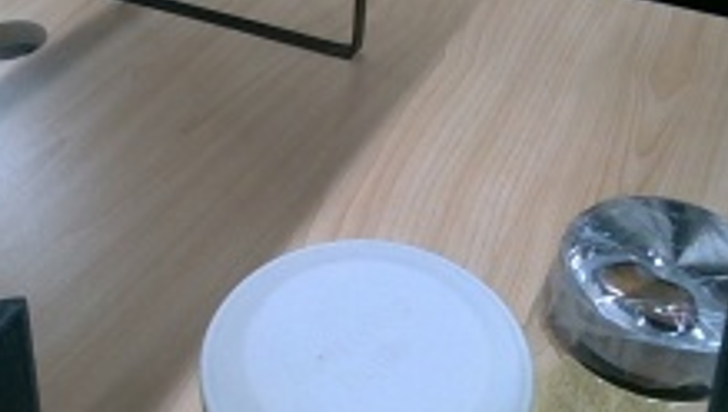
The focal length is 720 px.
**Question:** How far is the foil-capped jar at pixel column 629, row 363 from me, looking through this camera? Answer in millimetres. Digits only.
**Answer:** 238

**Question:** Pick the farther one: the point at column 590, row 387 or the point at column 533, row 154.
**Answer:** point at column 533, row 154

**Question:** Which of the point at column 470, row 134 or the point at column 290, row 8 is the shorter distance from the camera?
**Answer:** point at column 470, row 134

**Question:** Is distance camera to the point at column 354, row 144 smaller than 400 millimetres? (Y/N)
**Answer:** N

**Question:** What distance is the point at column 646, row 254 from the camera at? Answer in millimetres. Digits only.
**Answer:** 252

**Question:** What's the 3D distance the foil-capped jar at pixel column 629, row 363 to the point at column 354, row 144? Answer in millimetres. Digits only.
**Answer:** 301

